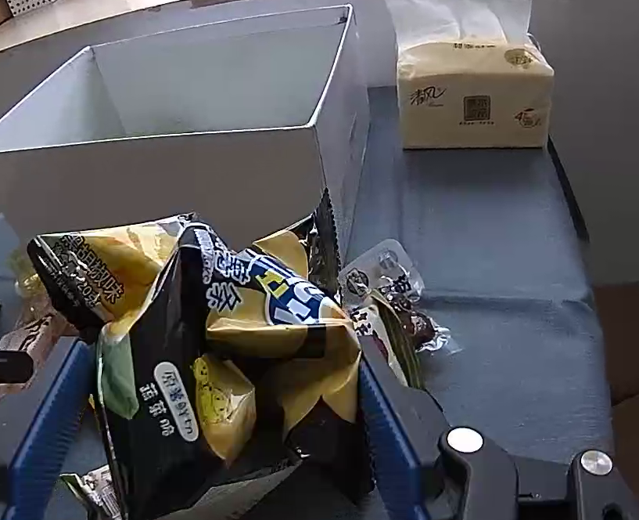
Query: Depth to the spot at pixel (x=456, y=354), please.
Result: 274 mm.
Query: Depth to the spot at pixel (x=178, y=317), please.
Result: 112 mm.
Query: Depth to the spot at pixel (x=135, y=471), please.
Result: 97 mm.
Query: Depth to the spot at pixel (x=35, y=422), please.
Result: 76 mm.
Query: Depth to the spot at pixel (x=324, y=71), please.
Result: 419 mm.
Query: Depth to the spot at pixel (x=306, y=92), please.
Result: 436 mm.
